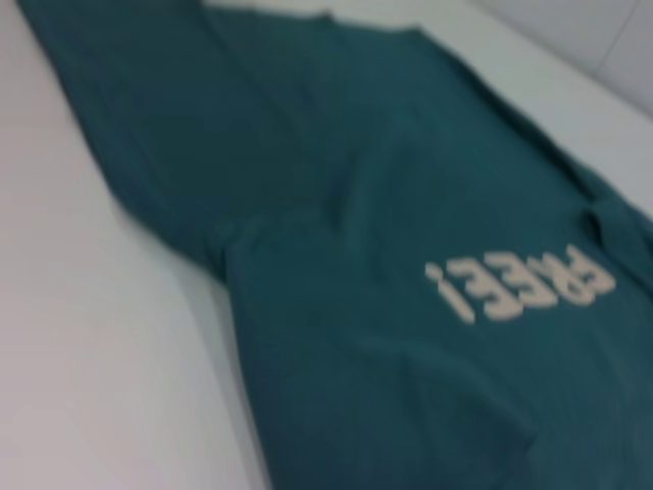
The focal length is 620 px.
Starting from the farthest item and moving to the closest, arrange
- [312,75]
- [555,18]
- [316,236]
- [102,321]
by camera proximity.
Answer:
[555,18], [312,75], [316,236], [102,321]

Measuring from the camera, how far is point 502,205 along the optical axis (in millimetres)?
516

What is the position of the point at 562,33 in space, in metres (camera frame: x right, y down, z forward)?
(0.391, -0.347, 1.011)

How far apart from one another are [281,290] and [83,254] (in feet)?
0.333

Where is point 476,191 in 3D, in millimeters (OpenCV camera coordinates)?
(132, -48, 522)

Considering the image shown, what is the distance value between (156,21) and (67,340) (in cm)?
40.5

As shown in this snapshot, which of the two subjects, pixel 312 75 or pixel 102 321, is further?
pixel 312 75

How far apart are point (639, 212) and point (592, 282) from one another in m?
0.170

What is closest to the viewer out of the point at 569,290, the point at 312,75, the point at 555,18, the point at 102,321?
the point at 102,321

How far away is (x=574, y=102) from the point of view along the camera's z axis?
842 mm

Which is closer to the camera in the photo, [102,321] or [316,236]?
[102,321]

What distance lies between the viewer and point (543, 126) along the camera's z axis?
0.724m

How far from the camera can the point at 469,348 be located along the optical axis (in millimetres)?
347

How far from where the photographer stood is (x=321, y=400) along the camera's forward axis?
272mm

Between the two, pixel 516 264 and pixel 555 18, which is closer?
pixel 516 264

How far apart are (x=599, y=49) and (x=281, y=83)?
633mm

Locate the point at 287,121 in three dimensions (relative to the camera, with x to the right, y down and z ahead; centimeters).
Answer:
(-2.7, -10.4, 50.8)

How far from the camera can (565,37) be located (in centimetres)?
100.7

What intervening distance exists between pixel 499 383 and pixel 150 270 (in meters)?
0.192

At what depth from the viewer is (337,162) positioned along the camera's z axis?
476 millimetres

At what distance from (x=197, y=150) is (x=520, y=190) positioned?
0.951 ft

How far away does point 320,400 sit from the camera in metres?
0.271

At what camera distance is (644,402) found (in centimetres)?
36.8
